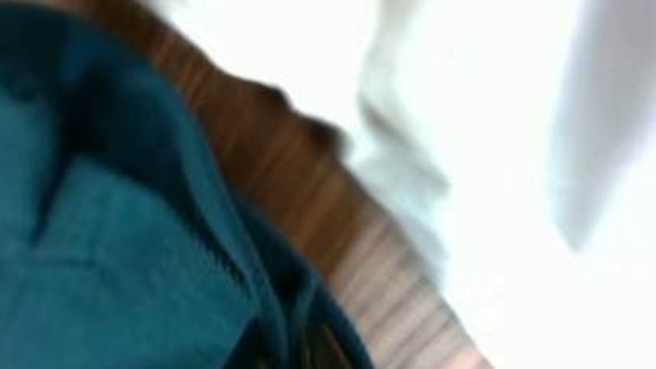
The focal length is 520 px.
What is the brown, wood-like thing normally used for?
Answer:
A surface to put things on
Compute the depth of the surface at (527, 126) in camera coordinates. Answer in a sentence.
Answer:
The surface at (527, 126) is at a depth of 89 mm.
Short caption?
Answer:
Teal and white fabric on a wooden surface
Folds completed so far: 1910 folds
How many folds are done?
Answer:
1910 folds
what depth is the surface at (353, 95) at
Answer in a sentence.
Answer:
Along the camera's viewing axis, the surface at (353, 95) is 93 mm out.
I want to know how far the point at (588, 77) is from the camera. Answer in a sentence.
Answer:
Looking through the camera, the point at (588, 77) is about 81 mm away.
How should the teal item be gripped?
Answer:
Gently pinch a fold or edge
